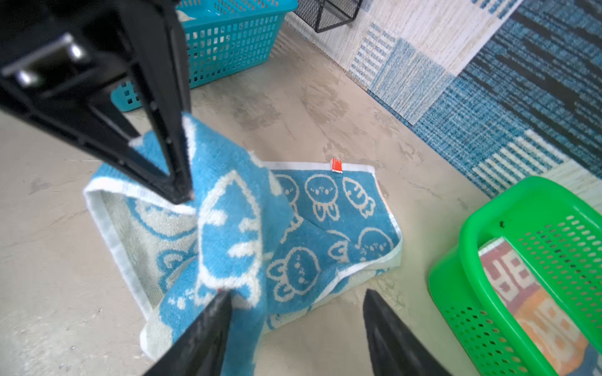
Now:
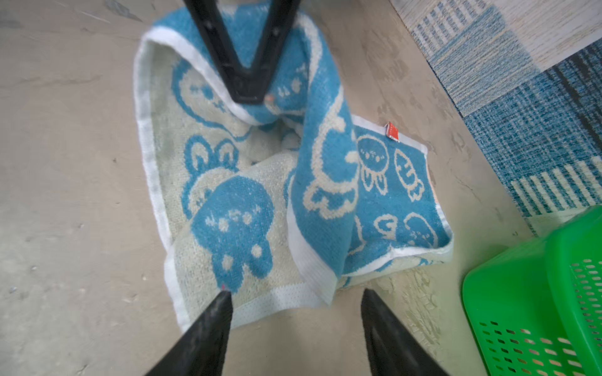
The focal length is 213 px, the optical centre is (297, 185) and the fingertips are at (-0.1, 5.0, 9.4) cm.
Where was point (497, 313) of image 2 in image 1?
[451, 299]
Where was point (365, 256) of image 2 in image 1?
[319, 287]
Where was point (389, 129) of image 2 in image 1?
[333, 164]
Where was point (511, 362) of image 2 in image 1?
[479, 337]
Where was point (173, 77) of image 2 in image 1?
[129, 207]
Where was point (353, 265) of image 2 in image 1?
[309, 299]
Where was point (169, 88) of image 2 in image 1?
[130, 216]
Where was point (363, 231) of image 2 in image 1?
[320, 261]
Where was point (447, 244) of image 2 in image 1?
[391, 251]
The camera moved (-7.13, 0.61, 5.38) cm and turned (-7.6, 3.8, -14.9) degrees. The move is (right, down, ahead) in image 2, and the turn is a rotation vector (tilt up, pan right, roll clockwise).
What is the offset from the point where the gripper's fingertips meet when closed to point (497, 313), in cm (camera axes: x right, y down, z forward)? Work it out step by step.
Match in image 1: (451, 299)
Lens distortion: small
Without the rotation = (451, 299) rotated by (7.6, -3.8, 14.9) degrees = (394, 291)
Parallax in x = 394 - 497 = -103 px
Pixels from centre = 394 - 297 = 97 px
Depth = (focal length × move right - pixels from centre × move ahead) / parallax = (213 × (-7.13) - 97 × 5.38) / (-103) = (-1518.69 - 521.86) / (-103) = -2040.55 / (-103) = 19.8 cm
Right of the camera ≈ 18.7 cm
Down from the camera ≈ 11.3 cm
Offset = (right, down, depth) - fingertips = (18.7, 11.3, 19.8) - (-0.1, 5.0, 9.4) = (18.8, 6.3, 10.4) cm
Between the fingers? no
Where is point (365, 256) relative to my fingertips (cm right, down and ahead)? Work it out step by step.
Match in image 1: (319, 287)
Lens distortion: small
Without the rotation = (319, 287) rotated by (7.6, -3.8, 14.9) degrees = (282, 255)
Parallax in x = 282 - 365 = -83 px
Pixels from centre = 282 - 297 = -15 px
Depth = (focal length × move right - pixels from centre × move ahead) / parallax = (213 × (-7.13) - (-15) × 5.38) / (-83) = (-1518.69 - (-80.7)) / (-83) = -1437.99 / (-83) = 17.3 cm
Right of the camera ≈ 5.5 cm
Down from the camera ≈ 5.5 cm
Offset = (right, down, depth) - fingertips = (5.5, 5.5, 17.3) - (-0.1, 5.0, 9.4) = (5.6, 0.5, 7.9) cm
Between the fingers? no
